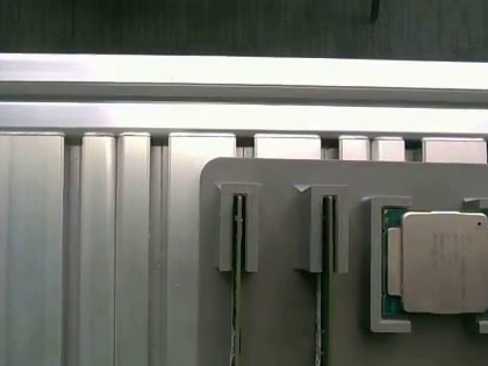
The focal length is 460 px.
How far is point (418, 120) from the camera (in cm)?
21.7
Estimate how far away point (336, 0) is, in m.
1.081
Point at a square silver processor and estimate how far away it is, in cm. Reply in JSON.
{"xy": [444, 243], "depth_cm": 19.3}
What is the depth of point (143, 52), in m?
1.051
